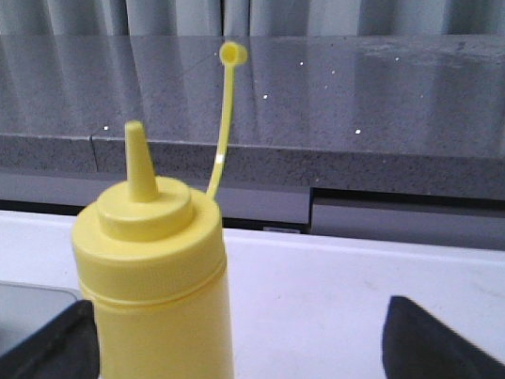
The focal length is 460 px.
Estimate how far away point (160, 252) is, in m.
0.17
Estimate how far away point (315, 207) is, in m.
0.47
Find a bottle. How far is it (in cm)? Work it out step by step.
Pixel: (149, 250)
Endpoints: (72, 240), (223, 243)
Apparent size = sqrt((223 - 72)^2 + (243 - 240)^2) = 151 px
Real size ≈ 5.8 cm
Distance = focal length * real size / apparent size = 460 * 5.8 / 151 = 17.7 cm
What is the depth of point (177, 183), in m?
0.20
